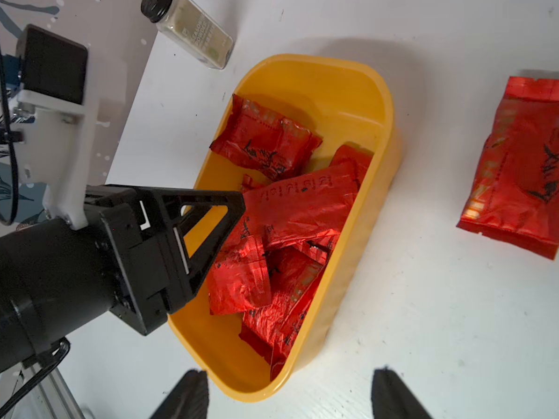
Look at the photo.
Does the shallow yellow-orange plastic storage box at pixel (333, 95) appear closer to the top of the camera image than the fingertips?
Yep.
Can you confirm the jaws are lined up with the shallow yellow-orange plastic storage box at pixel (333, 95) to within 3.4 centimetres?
Nope.
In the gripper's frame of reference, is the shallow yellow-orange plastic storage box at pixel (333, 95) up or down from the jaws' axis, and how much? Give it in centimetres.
Up: 5 centimetres.
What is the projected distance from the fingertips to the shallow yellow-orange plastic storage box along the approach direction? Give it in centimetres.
22 centimetres.
